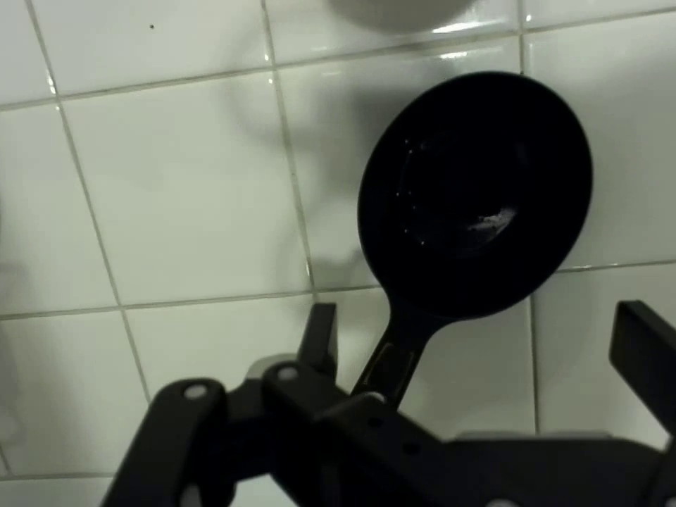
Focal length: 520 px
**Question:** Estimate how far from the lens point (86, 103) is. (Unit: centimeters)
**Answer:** 27.9 cm.

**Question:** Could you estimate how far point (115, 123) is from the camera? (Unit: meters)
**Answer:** 0.278 m.

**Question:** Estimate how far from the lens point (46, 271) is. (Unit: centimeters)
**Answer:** 31.3 cm.

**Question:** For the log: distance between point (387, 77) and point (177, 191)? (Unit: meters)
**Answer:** 0.125 m.

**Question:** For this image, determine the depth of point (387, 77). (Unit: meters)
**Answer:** 0.242 m.

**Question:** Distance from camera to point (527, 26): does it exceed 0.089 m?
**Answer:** Yes.

